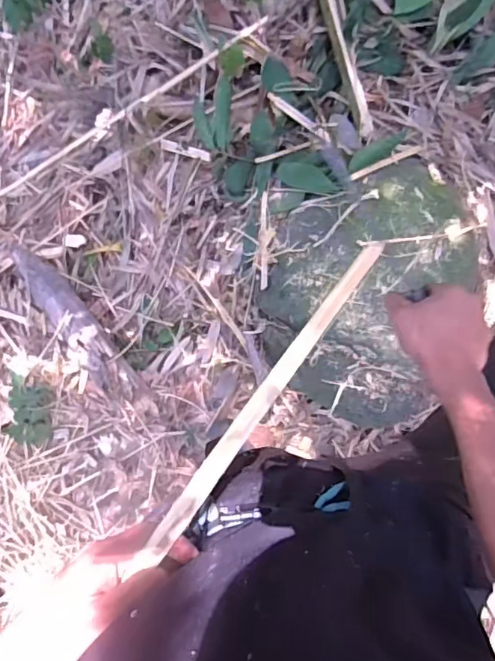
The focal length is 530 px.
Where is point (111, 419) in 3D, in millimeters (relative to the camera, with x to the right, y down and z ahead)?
(-370, 244, 1433)

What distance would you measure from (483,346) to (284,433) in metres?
0.835

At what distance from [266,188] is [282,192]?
0.121 feet

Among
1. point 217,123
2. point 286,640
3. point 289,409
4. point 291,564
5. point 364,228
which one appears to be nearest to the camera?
point 286,640

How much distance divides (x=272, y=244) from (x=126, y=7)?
30.91 inches

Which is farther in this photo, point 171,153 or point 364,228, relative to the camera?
point 171,153

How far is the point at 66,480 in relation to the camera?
1.461m

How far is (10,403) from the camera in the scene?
148.4 centimetres

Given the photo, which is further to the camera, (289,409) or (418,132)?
(289,409)

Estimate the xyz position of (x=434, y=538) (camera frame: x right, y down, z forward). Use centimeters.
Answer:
(17.6, 19.7, 48.3)

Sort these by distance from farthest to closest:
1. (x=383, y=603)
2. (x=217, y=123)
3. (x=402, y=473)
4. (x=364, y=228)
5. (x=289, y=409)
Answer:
(x=289, y=409) → (x=217, y=123) → (x=364, y=228) → (x=402, y=473) → (x=383, y=603)

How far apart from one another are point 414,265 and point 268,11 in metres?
0.762

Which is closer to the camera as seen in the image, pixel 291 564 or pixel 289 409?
pixel 291 564

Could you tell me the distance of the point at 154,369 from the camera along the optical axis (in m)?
1.423

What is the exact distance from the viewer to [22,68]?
5.987 ft

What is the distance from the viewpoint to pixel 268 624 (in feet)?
0.875

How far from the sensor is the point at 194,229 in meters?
1.392

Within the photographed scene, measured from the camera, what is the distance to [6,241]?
165.8cm

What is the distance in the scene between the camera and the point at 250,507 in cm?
43.9

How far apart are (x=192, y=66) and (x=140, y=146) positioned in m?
0.230

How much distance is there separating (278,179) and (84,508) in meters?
1.016

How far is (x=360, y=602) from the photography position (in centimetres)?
28.7

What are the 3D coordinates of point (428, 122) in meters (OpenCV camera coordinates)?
(0.401, -0.456, 1.185)
